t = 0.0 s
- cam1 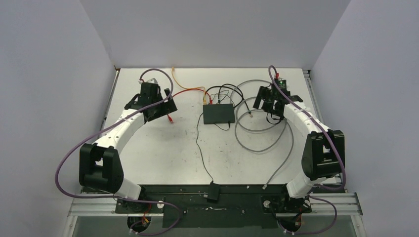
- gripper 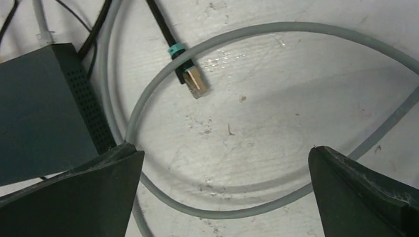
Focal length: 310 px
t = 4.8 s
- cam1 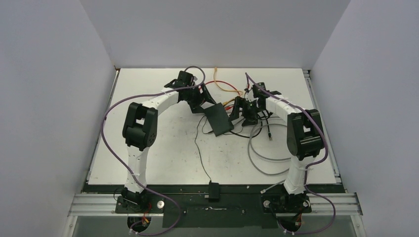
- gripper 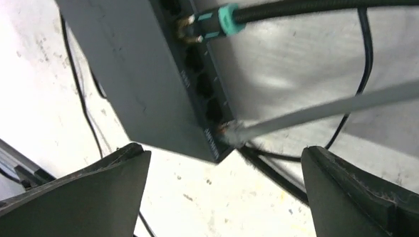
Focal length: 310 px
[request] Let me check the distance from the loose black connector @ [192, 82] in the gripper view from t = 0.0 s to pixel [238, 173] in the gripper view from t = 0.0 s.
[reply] The actual distance between the loose black connector @ [192, 82] in the gripper view from t = 0.0 s and pixel [238, 173] in the gripper view from t = 0.0 s is close to 3.3 inches.
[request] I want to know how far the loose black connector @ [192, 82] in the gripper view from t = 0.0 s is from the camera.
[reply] The depth at the loose black connector @ [192, 82] in the gripper view from t = 0.0 s is 9.4 inches.
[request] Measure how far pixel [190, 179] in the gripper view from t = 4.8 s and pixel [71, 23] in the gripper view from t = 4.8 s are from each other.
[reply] The vector from pixel [190, 179] in the gripper view from t = 4.8 s to pixel [71, 23] in the gripper view from t = 4.8 s has a length of 5.9 inches.
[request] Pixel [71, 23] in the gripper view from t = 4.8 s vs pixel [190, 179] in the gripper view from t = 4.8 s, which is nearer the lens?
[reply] In the comparison between pixel [71, 23] in the gripper view from t = 4.8 s and pixel [190, 179] in the gripper view from t = 4.8 s, the closer to the camera is pixel [71, 23] in the gripper view from t = 4.8 s.
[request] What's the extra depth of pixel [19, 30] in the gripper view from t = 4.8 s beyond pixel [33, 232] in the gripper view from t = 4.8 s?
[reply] The additional distance from the camera to pixel [19, 30] in the gripper view from t = 4.8 s, beyond pixel [33, 232] in the gripper view from t = 4.8 s, is 9.9 inches.
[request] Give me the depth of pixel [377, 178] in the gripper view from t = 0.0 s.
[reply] The distance between the lens and pixel [377, 178] in the gripper view from t = 0.0 s is 3.7 inches.
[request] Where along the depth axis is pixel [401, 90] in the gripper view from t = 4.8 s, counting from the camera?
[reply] Relative to the camera, pixel [401, 90] in the gripper view from t = 4.8 s sits at a depth of 5.0 inches.
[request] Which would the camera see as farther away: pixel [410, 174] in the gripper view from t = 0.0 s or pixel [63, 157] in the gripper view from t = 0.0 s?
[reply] Comparing how far pixel [410, 174] in the gripper view from t = 0.0 s and pixel [63, 157] in the gripper view from t = 0.0 s are from the camera, the farther is pixel [63, 157] in the gripper view from t = 0.0 s.
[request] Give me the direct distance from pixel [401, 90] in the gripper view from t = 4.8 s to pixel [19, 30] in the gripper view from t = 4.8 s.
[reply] The segment joining pixel [401, 90] in the gripper view from t = 4.8 s and pixel [19, 30] in the gripper view from t = 4.8 s has a length of 13.4 inches.
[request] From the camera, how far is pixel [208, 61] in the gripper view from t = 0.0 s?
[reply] Relative to the camera, pixel [208, 61] in the gripper view from t = 0.0 s sits at a depth of 9.5 inches.
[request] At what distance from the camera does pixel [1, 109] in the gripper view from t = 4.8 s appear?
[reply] From where the picture was taken, pixel [1, 109] in the gripper view from t = 4.8 s is about 19.7 inches away.
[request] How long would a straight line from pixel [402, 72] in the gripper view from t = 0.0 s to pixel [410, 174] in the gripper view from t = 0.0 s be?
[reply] Measured point to point, pixel [402, 72] in the gripper view from t = 0.0 s and pixel [410, 174] in the gripper view from t = 0.0 s are 3.0 inches apart.
